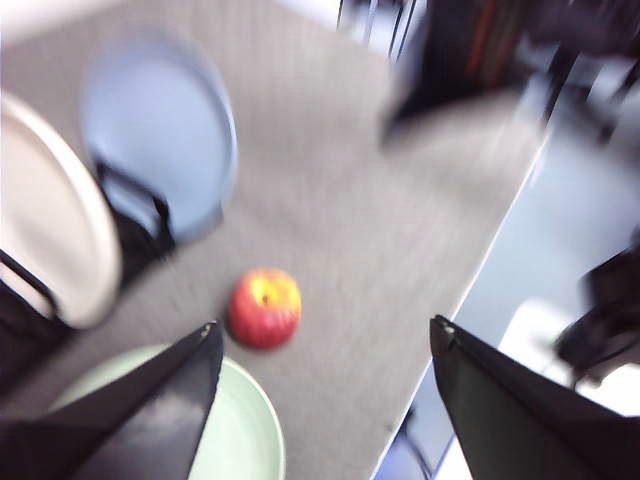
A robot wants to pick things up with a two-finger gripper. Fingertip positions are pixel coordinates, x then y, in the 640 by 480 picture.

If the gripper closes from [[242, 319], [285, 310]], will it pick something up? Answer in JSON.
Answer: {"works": false, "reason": "too_narrow"}

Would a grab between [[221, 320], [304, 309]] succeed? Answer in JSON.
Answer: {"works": true}

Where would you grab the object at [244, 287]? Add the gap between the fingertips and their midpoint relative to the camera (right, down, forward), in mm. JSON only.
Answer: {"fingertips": [[219, 309], [308, 317]], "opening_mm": 89, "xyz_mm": [-63, 74, 455]}

